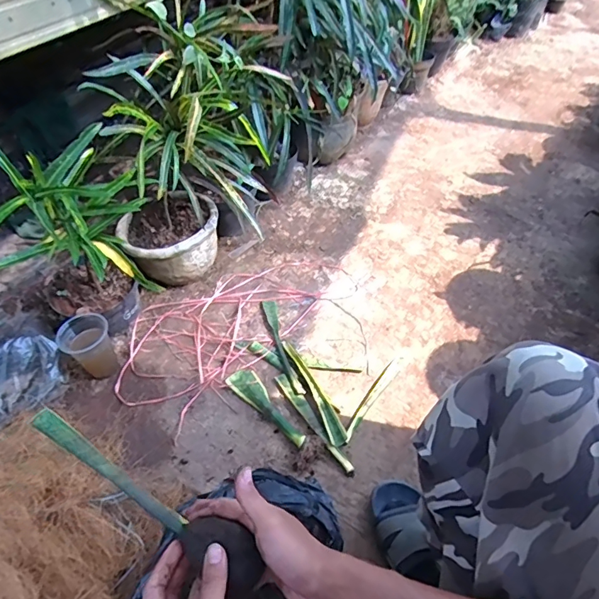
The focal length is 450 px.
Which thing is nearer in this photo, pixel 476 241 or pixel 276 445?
pixel 276 445

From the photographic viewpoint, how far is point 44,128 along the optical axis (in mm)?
1281

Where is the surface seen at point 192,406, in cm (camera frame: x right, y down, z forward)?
(-20.4, 20.4, 85.8)

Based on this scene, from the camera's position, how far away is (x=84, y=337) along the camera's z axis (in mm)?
831

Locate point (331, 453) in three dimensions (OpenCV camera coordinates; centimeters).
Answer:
(5.6, 27.1, 79.3)

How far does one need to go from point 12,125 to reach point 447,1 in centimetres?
141.4

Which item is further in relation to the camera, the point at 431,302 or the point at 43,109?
the point at 43,109

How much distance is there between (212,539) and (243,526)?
0.029m

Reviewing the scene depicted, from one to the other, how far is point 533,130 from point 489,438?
4.798ft

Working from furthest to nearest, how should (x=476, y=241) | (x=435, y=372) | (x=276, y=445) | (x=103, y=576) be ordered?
(x=476, y=241) > (x=435, y=372) > (x=276, y=445) > (x=103, y=576)

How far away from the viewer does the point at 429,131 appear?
1517 millimetres

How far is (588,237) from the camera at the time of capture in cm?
116.7

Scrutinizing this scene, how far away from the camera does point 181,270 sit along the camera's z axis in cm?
96.6

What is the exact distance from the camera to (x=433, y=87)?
68.60 inches

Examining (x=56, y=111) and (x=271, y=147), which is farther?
(x=56, y=111)

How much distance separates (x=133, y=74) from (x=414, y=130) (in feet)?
3.306

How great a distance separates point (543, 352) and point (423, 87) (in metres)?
1.610

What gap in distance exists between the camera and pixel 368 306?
3.369 feet

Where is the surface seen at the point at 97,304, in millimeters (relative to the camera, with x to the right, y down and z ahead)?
(-383, 10, 857)

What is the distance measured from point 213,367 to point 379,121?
107.3 cm

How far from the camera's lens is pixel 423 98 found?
1.686 m

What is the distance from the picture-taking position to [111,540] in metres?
0.674

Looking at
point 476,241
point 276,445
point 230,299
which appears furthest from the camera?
point 476,241
